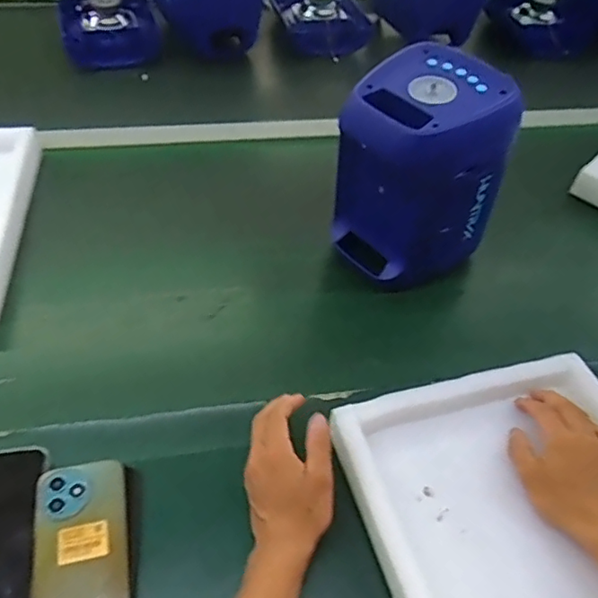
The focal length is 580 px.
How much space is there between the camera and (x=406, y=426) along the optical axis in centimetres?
57.9

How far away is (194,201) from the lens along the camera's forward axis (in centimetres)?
96.4

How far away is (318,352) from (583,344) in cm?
61.5

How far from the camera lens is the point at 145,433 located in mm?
589

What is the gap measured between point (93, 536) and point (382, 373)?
404 mm

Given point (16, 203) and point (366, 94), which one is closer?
point (366, 94)

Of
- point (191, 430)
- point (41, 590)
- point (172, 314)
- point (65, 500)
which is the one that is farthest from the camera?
point (172, 314)

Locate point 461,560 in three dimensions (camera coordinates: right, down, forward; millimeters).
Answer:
(143, 230, 512)

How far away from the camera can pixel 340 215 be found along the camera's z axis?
0.798 meters

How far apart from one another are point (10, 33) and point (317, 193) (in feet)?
2.647

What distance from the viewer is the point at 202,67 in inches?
50.02

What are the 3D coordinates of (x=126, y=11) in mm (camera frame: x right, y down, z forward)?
(-366, -610, 1233)

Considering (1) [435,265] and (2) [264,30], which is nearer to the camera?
(1) [435,265]

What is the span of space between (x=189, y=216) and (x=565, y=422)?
2.120ft

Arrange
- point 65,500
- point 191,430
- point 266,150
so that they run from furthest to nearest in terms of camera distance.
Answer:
point 266,150, point 191,430, point 65,500

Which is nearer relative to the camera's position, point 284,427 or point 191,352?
point 284,427

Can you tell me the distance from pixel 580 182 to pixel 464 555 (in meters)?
0.651

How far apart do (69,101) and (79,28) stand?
18.8 cm

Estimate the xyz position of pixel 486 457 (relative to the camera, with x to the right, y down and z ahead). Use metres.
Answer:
(0.186, 0.157, 0.577)

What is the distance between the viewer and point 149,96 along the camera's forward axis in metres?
1.318

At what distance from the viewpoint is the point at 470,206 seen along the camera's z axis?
0.701 metres

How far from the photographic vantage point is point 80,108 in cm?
131.8

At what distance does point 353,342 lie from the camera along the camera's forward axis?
2.536 ft
